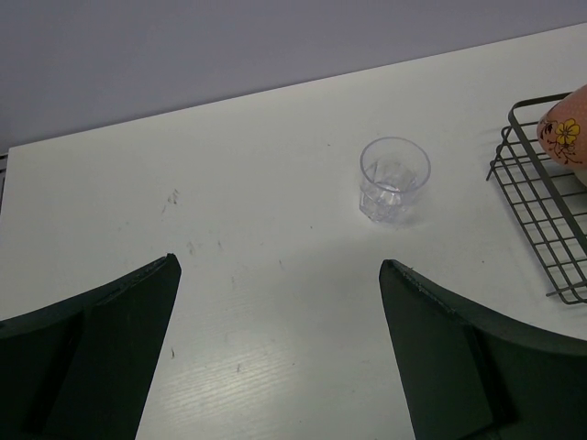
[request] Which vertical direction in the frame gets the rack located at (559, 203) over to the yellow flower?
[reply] up
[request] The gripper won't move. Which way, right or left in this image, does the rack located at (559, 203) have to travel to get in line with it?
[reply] left
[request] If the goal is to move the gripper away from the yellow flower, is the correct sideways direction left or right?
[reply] left
